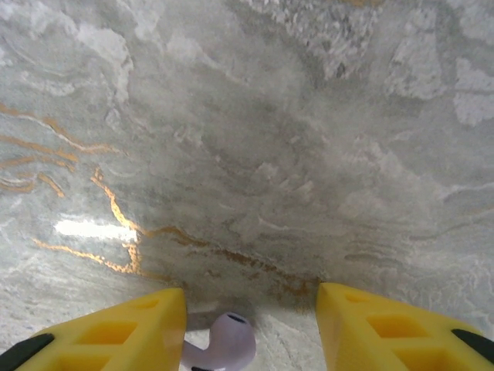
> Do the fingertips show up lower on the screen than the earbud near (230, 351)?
No.
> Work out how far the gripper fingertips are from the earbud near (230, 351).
Approx. 16mm.
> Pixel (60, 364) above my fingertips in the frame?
No.
